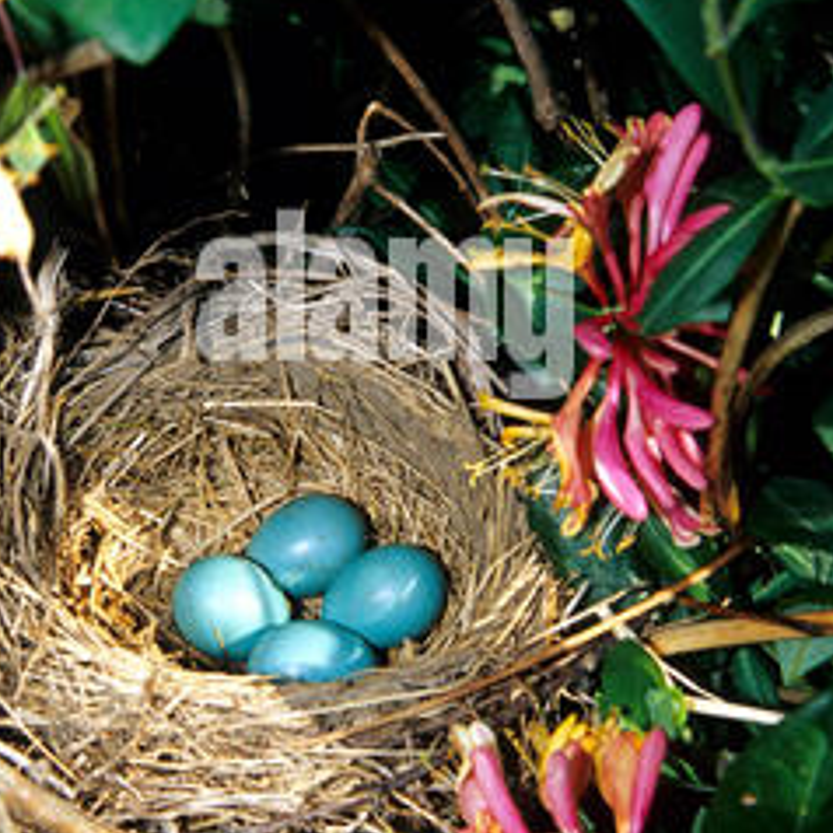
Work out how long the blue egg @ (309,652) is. 1.0 in
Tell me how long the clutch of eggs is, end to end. 2.4 in
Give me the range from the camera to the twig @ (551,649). 14.7 in
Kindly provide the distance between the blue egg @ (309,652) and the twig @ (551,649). 3.4 in
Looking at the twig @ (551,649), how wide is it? 0.1 in
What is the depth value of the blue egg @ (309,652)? 17.5 in
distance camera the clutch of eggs 18.8 in
